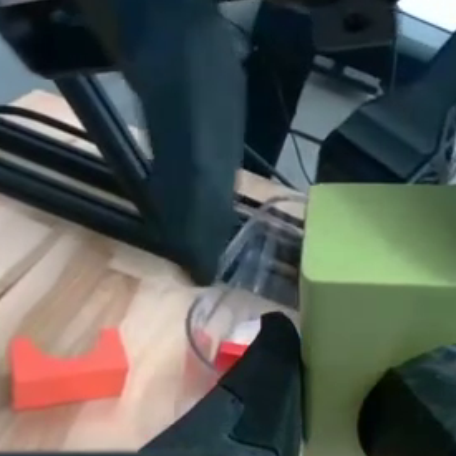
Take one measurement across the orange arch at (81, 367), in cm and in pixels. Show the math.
Real size ≈ 6.1 cm
Edge pixels: (11, 374), (128, 363)
Size in the image = √((128 − 11)² + (374 − 363)²) = 118 px
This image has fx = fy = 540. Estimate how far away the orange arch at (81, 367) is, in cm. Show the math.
Depth = focal length × real size ÷ size in the image = 540 × 6.1 ÷ 118 = 27.9 cm
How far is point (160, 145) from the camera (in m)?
0.080
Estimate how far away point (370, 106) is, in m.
0.358
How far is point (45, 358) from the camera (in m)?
0.292
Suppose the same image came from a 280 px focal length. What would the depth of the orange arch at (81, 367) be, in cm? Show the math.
Depth = focal length × real size ÷ size in the image = 280 × 6.1 ÷ 118 = 14.5 cm
